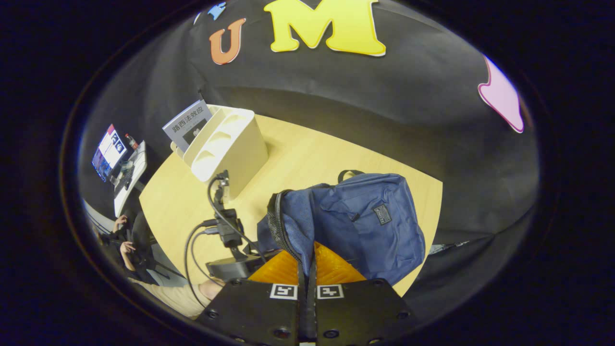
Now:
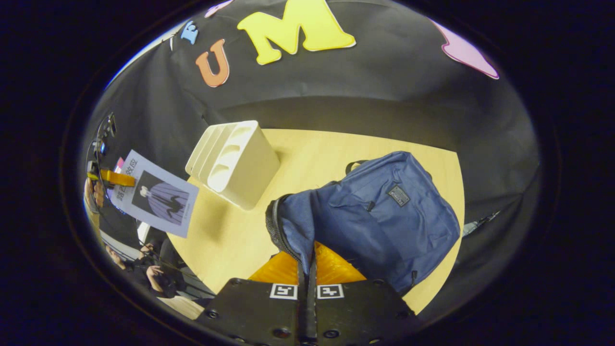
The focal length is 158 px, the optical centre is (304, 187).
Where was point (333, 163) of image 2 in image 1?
[323, 166]
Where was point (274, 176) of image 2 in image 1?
[260, 169]
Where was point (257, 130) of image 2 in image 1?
[252, 121]
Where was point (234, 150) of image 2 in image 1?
[224, 138]
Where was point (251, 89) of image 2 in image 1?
[257, 74]
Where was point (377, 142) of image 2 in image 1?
[370, 155]
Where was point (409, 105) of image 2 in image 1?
[414, 129]
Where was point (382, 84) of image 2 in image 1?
[394, 103]
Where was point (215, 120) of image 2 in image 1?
[211, 96]
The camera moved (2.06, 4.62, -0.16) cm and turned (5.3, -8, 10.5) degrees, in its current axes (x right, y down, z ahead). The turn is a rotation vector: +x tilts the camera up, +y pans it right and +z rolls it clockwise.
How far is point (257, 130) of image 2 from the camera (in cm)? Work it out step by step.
Match in image 1: (252, 121)
Lens distortion: too large to triangulate
Depth ≈ 40.9 cm
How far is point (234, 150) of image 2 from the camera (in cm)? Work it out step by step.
Match in image 1: (224, 138)
Lens distortion: too large to triangulate
Depth ≈ 43.3 cm
